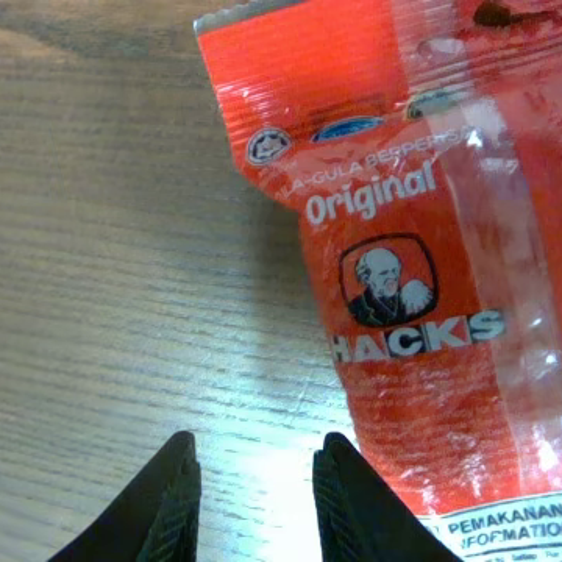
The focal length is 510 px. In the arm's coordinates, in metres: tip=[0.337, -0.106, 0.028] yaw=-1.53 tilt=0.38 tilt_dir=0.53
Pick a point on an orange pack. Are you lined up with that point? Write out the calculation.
Orange pack: pixel (495, 145)
Where the gripper would land: (275, 391)
Error right in the picture ≈ 0.041 m
Error up in the picture ≈ 0.058 m
Picture right, in the arm's axes = (cos(yaw), sin(yaw)) = (cos(-1.53), sin(-1.53)) = (0.041, -0.999)
Picture up, in the arm's axes = (-sin(yaw), cos(yaw)) = (0.999, 0.041)
Move = error right × picture right + error up × picture up = 0.041 × (0.041, -0.999) + 0.058 × (0.999, 0.041) = (0.060, -0.039) m
New position = tip + move = (0.337, -0.106) + (0.060, -0.039) = (0.397, -0.145) m
Length of the move = √(0.060² + (-0.039)²) = 0.072 m
Lined up (within 0.02 m)? 0.072 ≥ 0.02, so no
